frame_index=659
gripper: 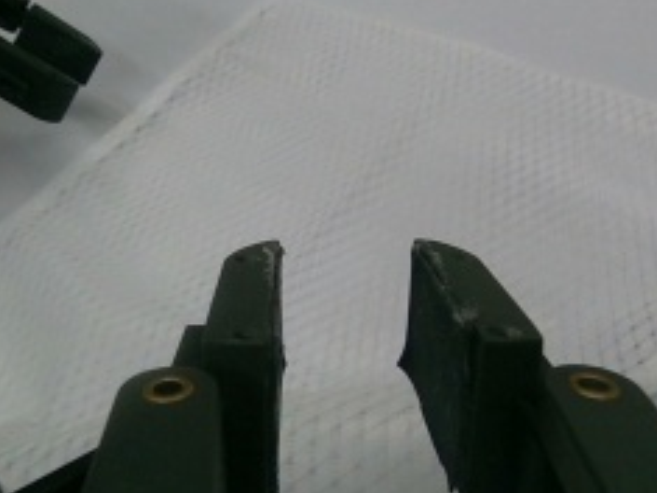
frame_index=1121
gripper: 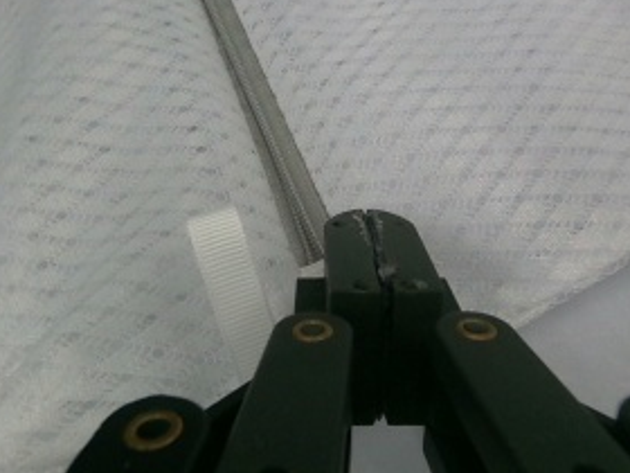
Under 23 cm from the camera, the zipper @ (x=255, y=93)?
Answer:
yep
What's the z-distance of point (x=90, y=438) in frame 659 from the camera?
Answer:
Approximately 22.6 cm.
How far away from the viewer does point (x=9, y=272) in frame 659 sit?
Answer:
About 28.3 cm from the camera.
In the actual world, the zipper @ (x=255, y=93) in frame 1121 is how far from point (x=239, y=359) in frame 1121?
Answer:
It comes to 7.6 cm.
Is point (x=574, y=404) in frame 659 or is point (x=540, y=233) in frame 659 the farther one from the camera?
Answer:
It would be point (x=540, y=233) in frame 659.
